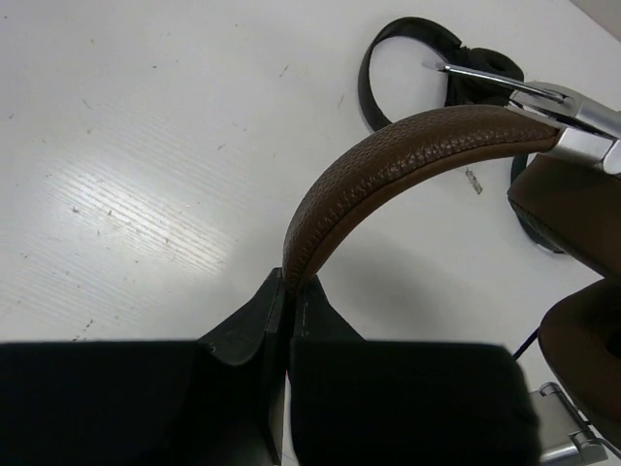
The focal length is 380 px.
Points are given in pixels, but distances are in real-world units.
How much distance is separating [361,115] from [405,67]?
8.1 cm

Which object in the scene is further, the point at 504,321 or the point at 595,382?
the point at 504,321

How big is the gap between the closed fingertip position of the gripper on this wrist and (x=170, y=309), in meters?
0.210

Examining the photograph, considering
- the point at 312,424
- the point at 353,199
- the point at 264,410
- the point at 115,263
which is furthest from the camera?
the point at 115,263

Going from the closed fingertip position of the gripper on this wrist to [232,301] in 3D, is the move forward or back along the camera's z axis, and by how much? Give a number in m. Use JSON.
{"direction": "forward", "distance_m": 0.187}

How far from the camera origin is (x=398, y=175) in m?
0.099

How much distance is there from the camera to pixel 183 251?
1.080 ft

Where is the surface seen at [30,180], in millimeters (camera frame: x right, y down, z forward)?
(-224, -45, 302)

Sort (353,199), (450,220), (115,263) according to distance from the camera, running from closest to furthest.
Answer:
1. (353,199)
2. (115,263)
3. (450,220)

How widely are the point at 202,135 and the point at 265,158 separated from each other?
0.060m

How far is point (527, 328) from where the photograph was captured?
42.3 centimetres

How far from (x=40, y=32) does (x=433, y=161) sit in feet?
1.214

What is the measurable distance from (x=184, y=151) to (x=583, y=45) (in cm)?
53.1

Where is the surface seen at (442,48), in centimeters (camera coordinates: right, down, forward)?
(14.7, -20.9, 42.0)

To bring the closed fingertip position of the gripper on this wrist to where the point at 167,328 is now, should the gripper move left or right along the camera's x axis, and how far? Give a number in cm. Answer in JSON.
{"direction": "left", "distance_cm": 11.4}

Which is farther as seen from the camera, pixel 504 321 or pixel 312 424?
pixel 504 321

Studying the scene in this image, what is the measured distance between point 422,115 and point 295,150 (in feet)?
0.882

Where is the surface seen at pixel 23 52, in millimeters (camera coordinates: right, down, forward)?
(-236, -151, 310)

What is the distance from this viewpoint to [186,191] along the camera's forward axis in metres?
0.335

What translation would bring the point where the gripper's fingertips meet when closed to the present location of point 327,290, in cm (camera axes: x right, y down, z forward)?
(2.2, 3.5, 21.3)

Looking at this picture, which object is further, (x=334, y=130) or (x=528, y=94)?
(x=334, y=130)

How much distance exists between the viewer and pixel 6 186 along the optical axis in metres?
0.297

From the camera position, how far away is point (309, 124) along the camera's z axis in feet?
1.232

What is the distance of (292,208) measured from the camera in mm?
361

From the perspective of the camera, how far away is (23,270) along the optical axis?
0.294 meters

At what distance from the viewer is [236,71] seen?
14.20 inches

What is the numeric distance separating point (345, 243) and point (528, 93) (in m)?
0.271
